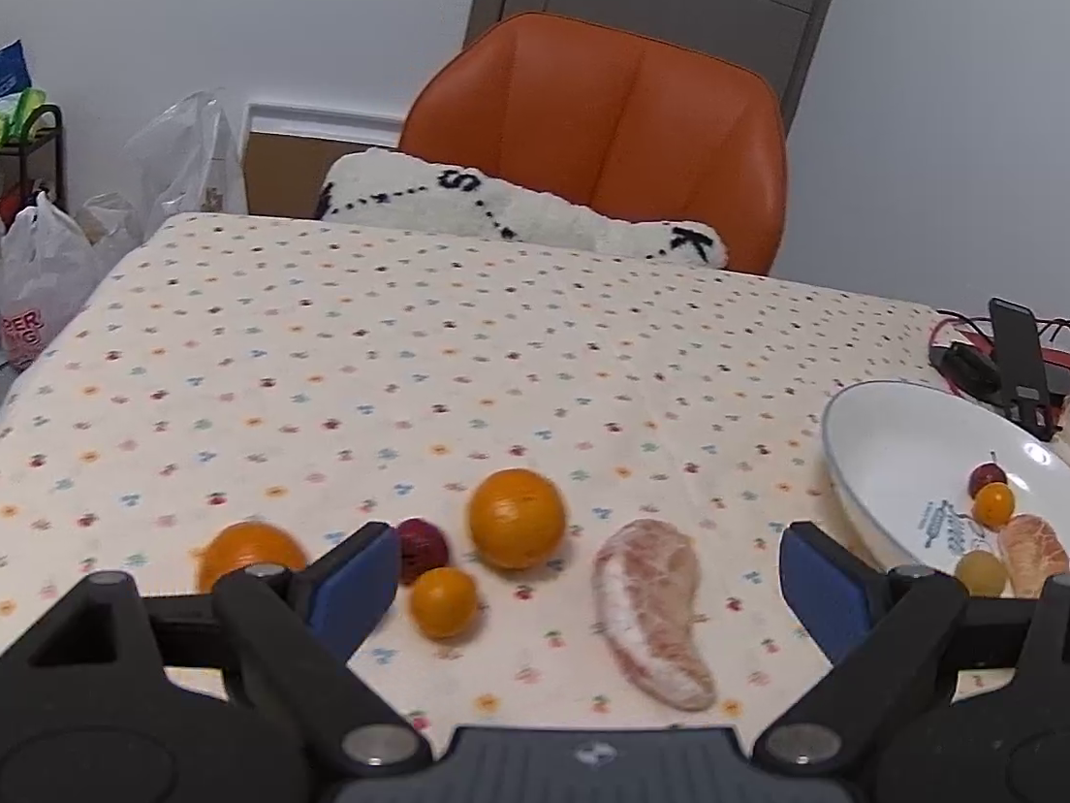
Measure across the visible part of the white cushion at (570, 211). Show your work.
True size ≈ 45.7 cm
Endpoints: (324, 181), (714, 229)
Size in the image = √((714 − 324)² + (229 − 181)²) = 393 px
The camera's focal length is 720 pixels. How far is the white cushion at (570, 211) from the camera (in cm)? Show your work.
Depth = focal length × true size / size in the image = 720 × 45.7 / 393 = 83.7 cm
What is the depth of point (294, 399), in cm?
32.8
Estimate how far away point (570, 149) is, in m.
0.880
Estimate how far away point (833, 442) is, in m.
0.350
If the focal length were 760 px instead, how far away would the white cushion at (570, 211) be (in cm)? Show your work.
Depth = focal length × true size / size in the image = 760 × 45.7 / 393 = 88.4 cm
